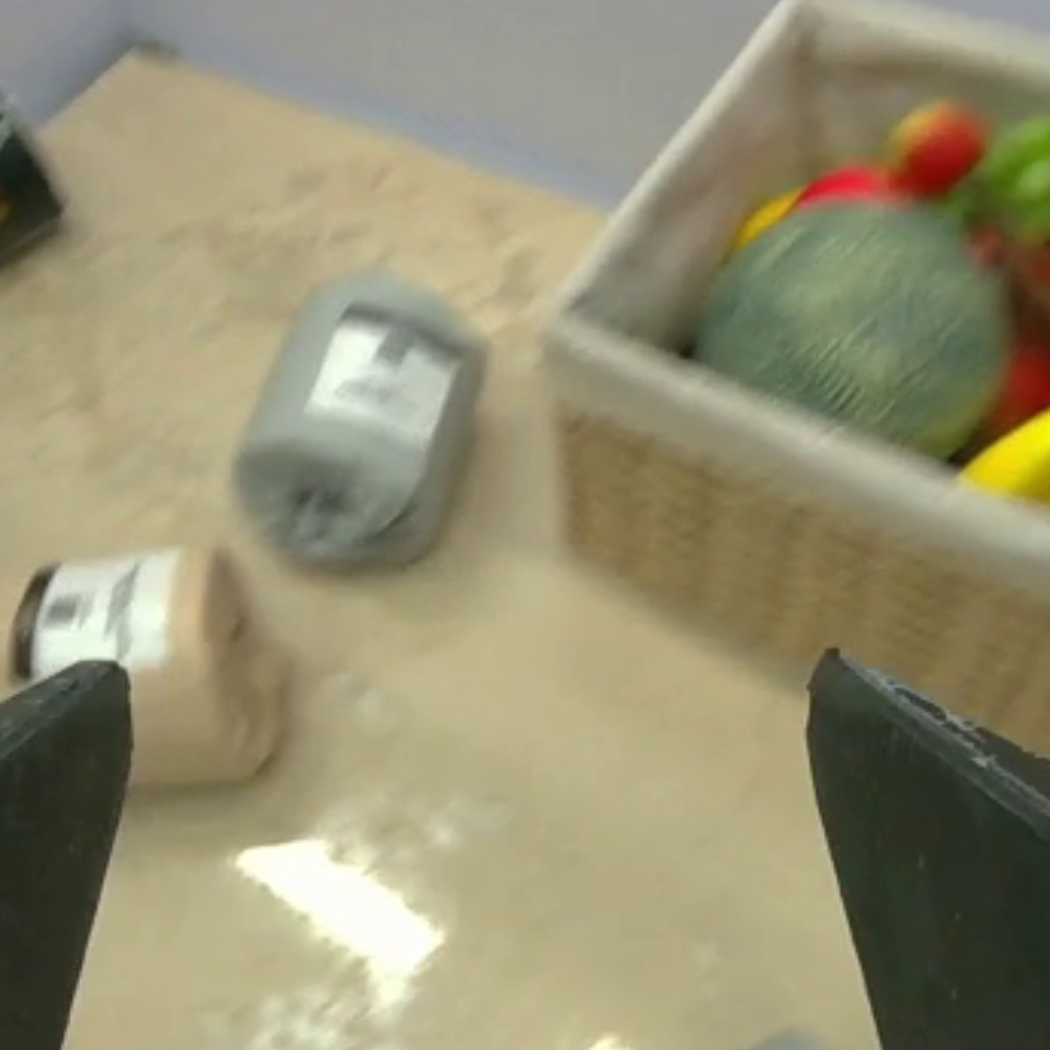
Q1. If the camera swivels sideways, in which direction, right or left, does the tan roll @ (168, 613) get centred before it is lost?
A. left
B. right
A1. A. left

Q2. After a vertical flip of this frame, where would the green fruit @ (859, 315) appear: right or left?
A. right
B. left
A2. A. right

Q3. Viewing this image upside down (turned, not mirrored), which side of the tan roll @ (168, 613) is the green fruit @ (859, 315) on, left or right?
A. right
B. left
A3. B. left

